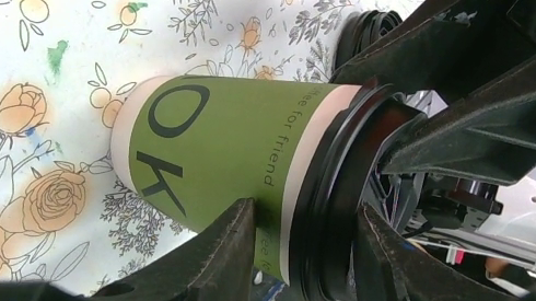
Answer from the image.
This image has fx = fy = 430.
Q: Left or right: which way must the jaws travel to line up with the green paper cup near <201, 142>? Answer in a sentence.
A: To center on the green paper cup near <201, 142>, the arm must translate left.
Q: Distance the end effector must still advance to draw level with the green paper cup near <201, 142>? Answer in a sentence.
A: The approach-axis offset between the TCP and the green paper cup near <201, 142> is 2.2 cm.
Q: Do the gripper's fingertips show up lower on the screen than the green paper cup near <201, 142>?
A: Yes.
